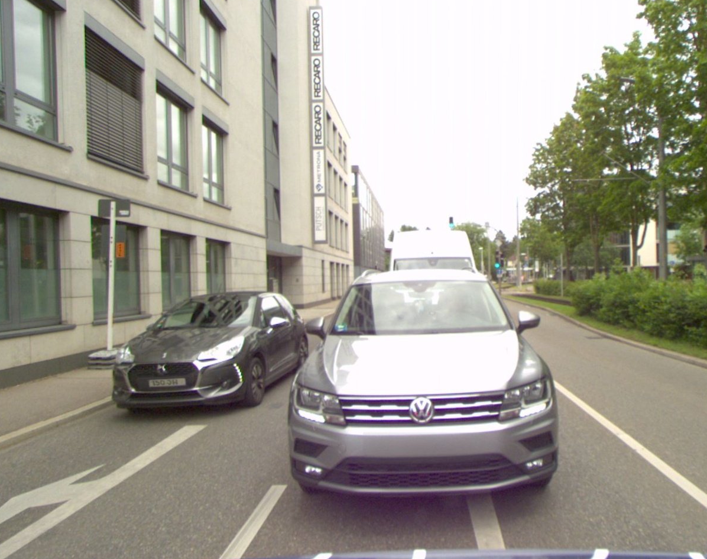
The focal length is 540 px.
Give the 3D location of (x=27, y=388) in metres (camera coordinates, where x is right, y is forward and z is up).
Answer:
(-4.88, 8.98, -1.67)

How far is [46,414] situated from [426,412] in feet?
20.3

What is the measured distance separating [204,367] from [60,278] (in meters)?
4.90

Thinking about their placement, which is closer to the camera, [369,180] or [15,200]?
[15,200]

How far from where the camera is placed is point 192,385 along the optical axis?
20.8ft

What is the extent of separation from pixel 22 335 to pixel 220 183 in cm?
977

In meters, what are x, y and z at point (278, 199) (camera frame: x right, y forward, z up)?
(-3.64, 28.78, 4.19)

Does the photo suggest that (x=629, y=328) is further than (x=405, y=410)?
Yes

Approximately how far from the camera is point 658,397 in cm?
707

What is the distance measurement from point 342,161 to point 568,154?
1886cm

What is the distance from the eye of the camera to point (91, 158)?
36.0 ft

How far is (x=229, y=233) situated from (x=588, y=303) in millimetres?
12042

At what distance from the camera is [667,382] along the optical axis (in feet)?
26.2

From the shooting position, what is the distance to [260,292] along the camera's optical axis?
21045 mm

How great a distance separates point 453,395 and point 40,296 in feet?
29.0

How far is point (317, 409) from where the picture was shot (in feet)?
11.1

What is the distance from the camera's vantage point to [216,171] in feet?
59.4

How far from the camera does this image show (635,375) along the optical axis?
867 centimetres

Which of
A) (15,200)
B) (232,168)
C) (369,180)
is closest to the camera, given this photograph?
(15,200)

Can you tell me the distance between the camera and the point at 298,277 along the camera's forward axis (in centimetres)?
2881

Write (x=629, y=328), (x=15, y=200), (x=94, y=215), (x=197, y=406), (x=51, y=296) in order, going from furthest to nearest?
(x=629, y=328)
(x=94, y=215)
(x=51, y=296)
(x=15, y=200)
(x=197, y=406)

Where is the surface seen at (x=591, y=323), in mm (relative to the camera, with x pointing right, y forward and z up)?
(7857, 16667, -1426)

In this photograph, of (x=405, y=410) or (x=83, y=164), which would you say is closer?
(x=405, y=410)
